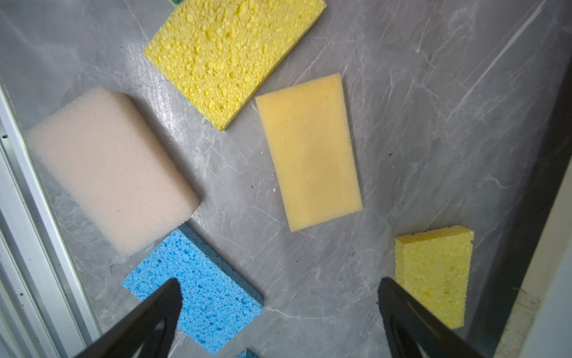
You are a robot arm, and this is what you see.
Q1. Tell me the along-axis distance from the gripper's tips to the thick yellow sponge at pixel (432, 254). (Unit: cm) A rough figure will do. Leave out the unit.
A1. 10

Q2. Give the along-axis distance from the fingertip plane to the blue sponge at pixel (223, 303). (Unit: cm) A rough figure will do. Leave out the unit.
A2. 7

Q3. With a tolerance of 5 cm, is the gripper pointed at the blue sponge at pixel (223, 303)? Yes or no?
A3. No.

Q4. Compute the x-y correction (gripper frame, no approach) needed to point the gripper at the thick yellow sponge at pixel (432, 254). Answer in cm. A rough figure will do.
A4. 16 right, 8 down

